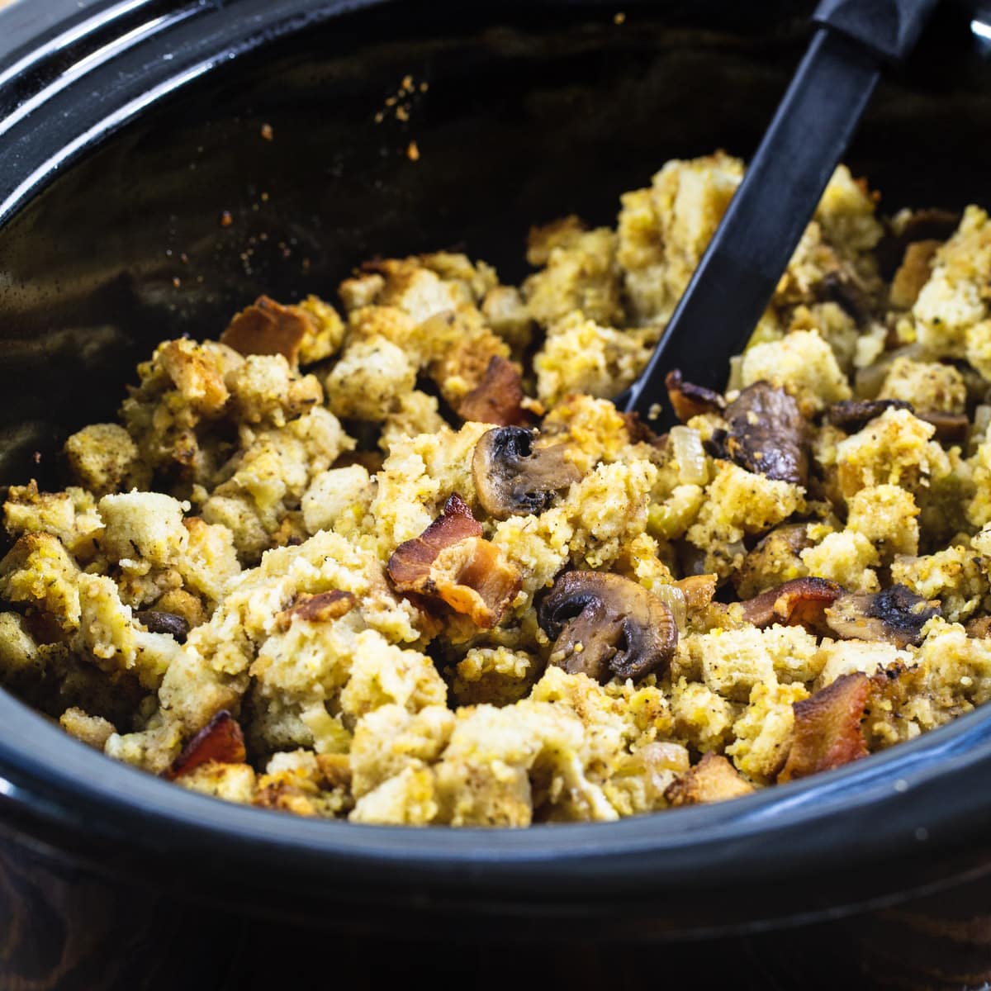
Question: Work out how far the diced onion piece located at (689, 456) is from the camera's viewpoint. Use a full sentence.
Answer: Seen from the camera, the diced onion piece located at (689, 456) lies at a depth of 52.3 centimeters.

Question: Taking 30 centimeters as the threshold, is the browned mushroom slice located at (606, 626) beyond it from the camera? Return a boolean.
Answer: true

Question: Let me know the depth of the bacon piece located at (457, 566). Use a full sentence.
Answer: From the viewpoint of this photo, the bacon piece located at (457, 566) is 45.5 centimeters away.

